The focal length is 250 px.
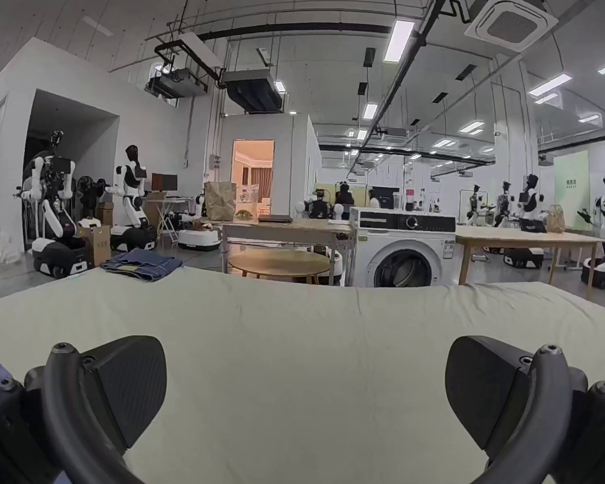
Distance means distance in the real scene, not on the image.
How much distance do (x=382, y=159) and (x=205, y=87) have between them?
5.69 m

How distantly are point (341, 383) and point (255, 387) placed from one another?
0.484 feet

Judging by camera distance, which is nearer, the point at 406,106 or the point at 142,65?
the point at 142,65

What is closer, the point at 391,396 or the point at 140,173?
the point at 391,396

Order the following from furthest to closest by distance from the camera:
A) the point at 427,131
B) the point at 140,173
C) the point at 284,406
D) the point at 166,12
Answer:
the point at 427,131
the point at 166,12
the point at 140,173
the point at 284,406

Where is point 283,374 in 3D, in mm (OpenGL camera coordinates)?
(-34, -242, -421)

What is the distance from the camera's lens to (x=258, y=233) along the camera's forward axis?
151.2cm

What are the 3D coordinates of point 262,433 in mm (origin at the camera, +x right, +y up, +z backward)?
(-53, -264, -280)

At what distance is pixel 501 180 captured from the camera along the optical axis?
504.3cm

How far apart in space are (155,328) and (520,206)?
196.96 inches

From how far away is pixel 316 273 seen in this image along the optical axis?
1.57 m

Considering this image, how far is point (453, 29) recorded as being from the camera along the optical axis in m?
3.69

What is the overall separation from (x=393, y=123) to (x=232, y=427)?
9512mm

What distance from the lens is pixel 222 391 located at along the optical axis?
1.160 feet

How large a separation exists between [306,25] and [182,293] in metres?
4.24

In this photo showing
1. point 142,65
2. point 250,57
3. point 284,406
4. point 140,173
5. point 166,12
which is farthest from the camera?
point 250,57

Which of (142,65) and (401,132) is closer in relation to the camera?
(142,65)

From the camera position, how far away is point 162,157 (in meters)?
4.99

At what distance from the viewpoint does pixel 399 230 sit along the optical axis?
50.83 inches

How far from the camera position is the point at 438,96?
24.224 ft

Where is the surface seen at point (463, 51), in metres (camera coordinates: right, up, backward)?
(4.380, 4.961, -4.476)

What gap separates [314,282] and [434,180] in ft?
23.11

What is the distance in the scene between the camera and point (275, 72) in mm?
6671
